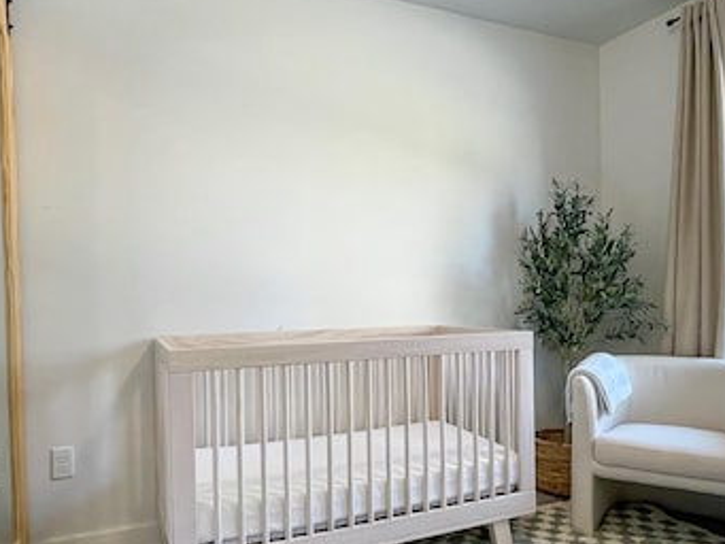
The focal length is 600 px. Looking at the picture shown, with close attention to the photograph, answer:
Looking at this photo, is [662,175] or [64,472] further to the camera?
[662,175]

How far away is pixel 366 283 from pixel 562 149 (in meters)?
1.41

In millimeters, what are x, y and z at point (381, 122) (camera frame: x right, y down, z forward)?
(110, -716, 2880)

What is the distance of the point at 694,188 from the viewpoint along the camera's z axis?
2598 millimetres

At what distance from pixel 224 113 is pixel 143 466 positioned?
1.46m

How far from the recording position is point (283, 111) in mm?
2707

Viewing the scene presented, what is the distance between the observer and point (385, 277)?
2862mm

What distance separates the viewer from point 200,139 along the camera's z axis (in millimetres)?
2574

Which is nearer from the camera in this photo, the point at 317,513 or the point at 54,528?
the point at 317,513

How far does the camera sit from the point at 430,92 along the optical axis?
9.80 ft

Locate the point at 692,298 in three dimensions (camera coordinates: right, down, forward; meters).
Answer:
(1.53, 0.12, 2.57)

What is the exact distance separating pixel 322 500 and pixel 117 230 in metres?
1.30

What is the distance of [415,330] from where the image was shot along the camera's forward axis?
9.42 ft

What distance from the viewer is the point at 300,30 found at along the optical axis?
2749 millimetres

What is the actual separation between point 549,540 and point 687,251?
57.2 inches

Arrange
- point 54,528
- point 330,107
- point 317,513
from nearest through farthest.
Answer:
point 317,513
point 54,528
point 330,107

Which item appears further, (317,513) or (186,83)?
(186,83)

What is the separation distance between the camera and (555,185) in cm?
323

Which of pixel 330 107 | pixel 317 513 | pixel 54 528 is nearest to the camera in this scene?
pixel 317 513

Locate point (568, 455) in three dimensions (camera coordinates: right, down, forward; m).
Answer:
(0.98, 0.87, 2.68)

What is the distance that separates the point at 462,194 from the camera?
3034 mm

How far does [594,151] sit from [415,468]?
2.20 meters

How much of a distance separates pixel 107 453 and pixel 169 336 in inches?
19.2
